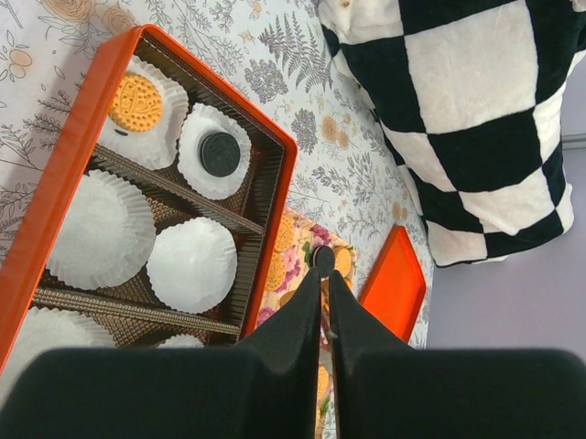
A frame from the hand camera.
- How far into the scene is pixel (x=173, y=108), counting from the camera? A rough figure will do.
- around 37 cm
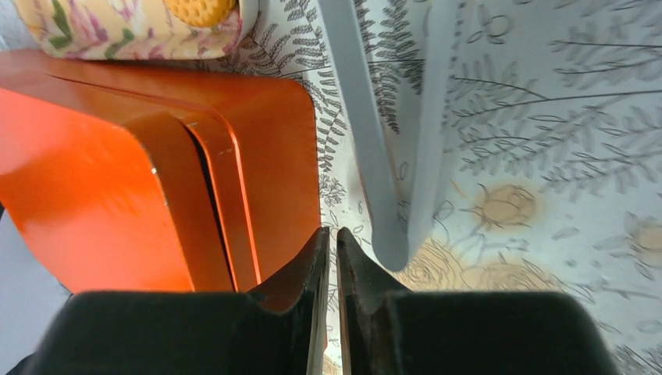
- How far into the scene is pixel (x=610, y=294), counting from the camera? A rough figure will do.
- around 12 cm
